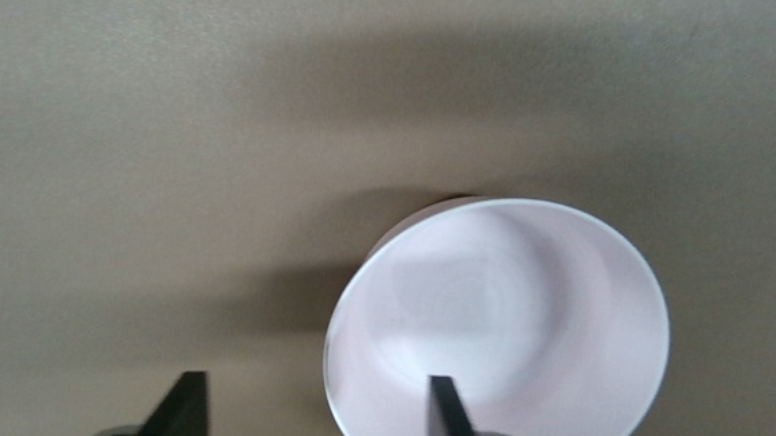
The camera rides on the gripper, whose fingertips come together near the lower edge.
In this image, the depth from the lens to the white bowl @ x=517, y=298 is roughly 21.1 cm.
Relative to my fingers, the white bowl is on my right.
